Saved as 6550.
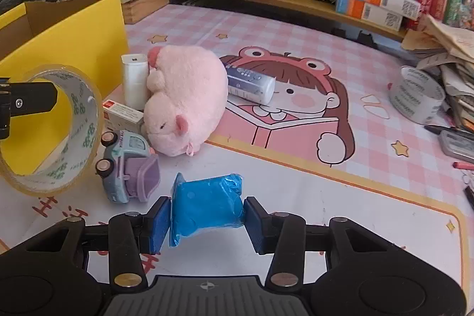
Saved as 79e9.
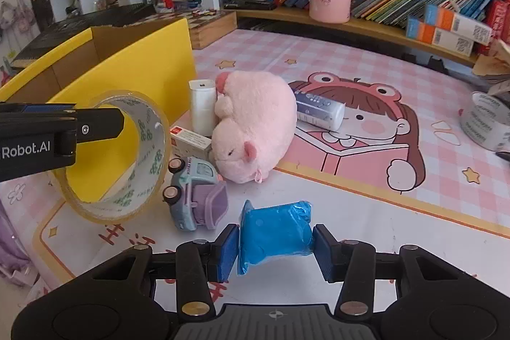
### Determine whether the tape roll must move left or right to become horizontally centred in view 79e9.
left

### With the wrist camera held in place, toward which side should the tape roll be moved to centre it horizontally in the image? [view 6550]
left

